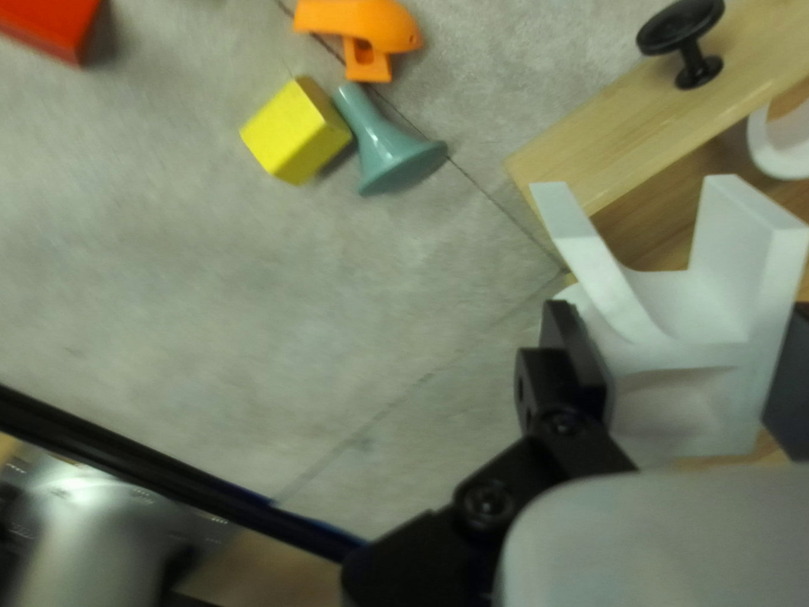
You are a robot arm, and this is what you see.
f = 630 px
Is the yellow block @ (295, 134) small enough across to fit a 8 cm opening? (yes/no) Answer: yes
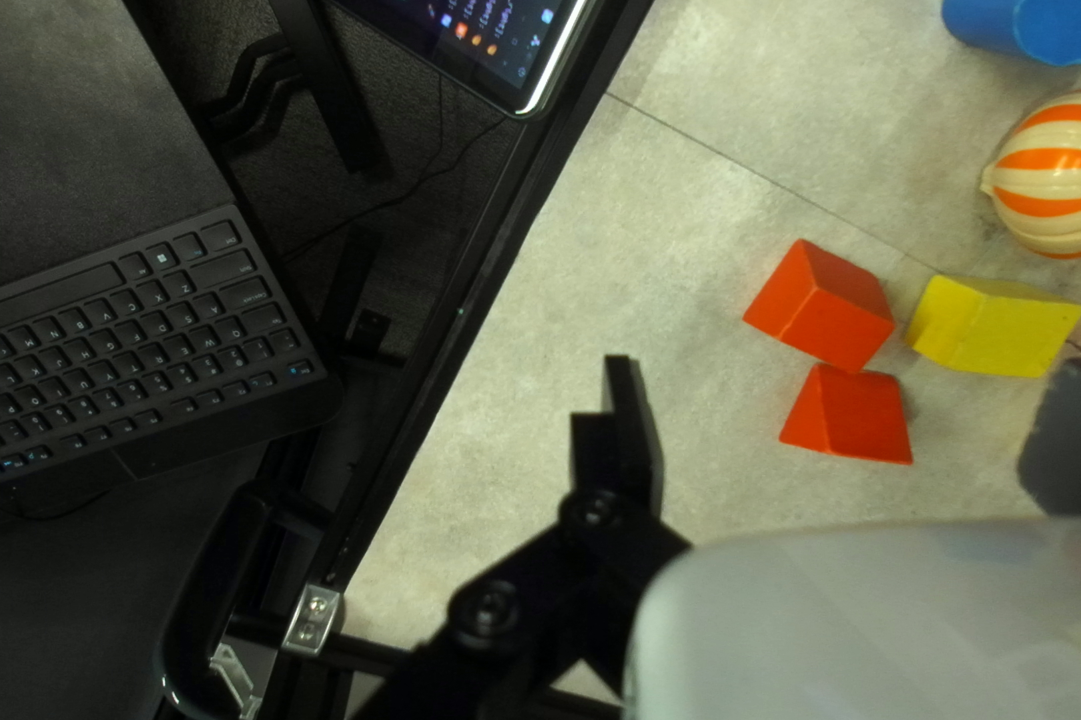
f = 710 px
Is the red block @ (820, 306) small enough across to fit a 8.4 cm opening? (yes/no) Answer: yes
